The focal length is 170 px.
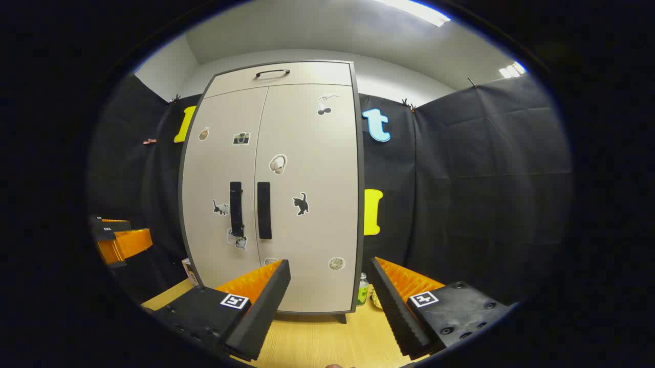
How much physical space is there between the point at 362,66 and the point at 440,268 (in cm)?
182.2

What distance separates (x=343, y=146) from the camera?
15.08 inches

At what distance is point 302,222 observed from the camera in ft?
1.228

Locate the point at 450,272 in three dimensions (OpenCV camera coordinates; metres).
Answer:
(0.666, 0.522, 0.589)

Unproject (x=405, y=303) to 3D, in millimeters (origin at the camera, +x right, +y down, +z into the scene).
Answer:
(46, 78, 66)

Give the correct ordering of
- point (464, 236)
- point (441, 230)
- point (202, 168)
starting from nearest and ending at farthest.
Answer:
point (202, 168) < point (464, 236) < point (441, 230)

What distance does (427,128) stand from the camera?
0.890 m

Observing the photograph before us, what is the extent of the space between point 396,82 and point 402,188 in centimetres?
111.2

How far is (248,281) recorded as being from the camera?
0.096m

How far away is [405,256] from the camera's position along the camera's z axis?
928 millimetres

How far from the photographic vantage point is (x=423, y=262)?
0.779 m

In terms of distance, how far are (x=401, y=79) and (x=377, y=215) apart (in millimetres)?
1413

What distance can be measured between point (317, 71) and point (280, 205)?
1.530 ft

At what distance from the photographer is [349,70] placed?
1.291 feet

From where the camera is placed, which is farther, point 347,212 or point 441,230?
point 441,230

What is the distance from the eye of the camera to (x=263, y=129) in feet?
1.224

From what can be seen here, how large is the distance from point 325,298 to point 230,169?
1.590 feet

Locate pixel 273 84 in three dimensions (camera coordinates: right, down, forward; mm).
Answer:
(-165, -353, 378)

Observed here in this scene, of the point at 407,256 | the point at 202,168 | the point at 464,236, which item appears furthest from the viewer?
the point at 407,256

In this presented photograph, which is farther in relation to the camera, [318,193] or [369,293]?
[369,293]

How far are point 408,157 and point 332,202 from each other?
828mm

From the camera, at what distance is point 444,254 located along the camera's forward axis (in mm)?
665

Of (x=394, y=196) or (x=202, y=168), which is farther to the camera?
(x=394, y=196)
